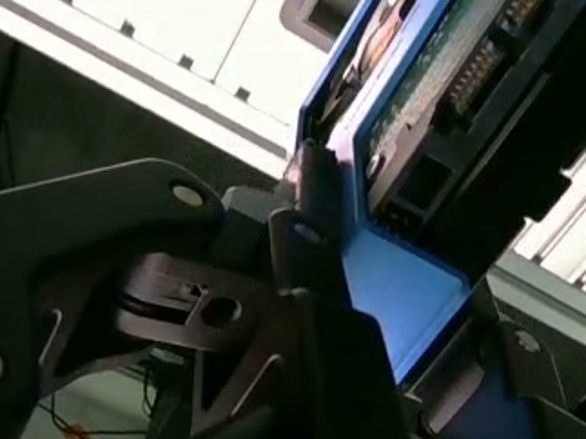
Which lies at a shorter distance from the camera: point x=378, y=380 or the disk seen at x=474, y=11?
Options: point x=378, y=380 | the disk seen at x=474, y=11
point x=378, y=380
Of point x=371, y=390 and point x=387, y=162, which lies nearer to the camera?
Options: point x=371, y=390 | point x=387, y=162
point x=371, y=390
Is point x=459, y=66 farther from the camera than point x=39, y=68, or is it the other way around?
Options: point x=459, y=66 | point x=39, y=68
point x=39, y=68
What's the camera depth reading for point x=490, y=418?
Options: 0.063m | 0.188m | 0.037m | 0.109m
0.109m
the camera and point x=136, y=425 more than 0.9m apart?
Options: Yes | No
Yes
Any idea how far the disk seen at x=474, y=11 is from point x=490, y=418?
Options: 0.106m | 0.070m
0.070m
